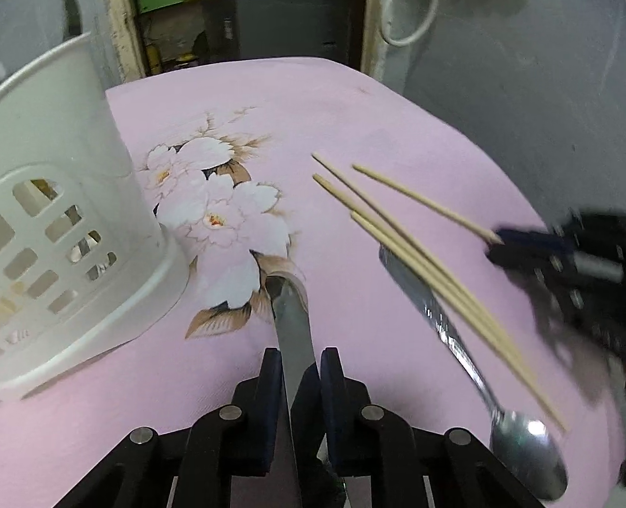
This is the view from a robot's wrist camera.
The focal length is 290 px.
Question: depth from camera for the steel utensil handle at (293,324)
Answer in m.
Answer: ~0.133 m

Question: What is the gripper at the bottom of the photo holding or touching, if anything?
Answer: A flat metal utensil

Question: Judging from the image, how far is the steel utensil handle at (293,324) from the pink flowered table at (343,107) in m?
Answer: ~0.233 m

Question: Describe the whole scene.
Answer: A pink tabletop with a white flower print holds a white slotted basket on the left and some thin wooden chopsticks and a metal spoon on the right. A black gripper at the bottom is around a flat metal utensil, and another dark, blurry mechanical gripper reaches in from the right at the end of a stick. Behind the table are a grey wall and a dark opening.

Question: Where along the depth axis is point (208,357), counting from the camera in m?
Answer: ~0.118 m

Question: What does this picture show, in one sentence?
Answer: A black gripper closes around a metal utensil on a pink flowered table, with chopsticks, a spoon and a white slotted basket nearby.

